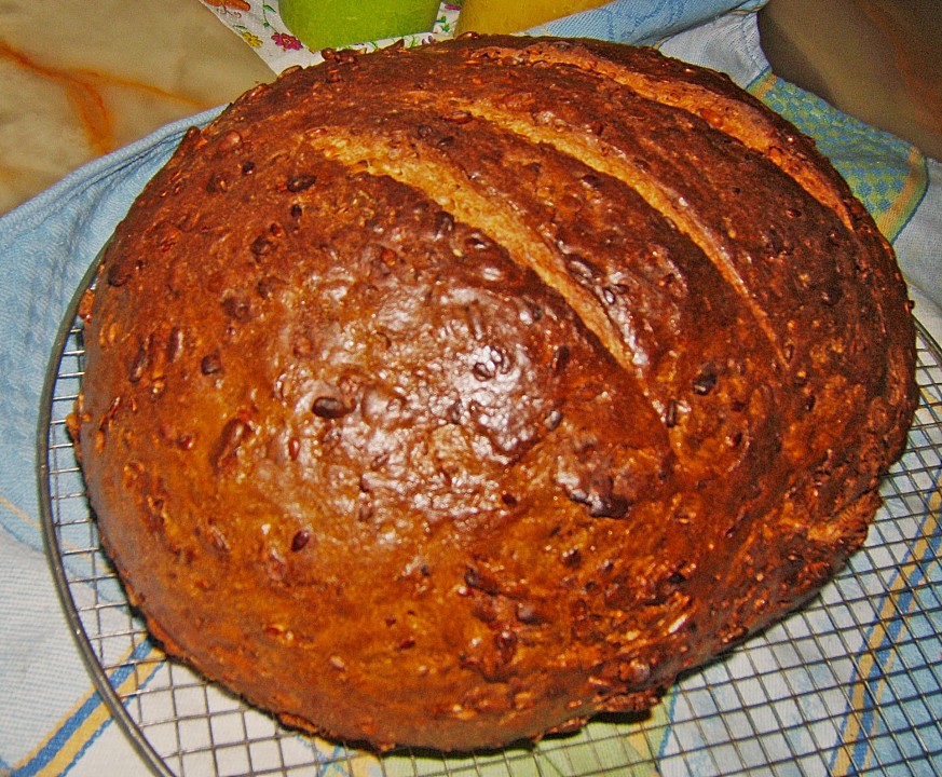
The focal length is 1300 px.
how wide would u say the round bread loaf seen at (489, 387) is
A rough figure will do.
26 cm
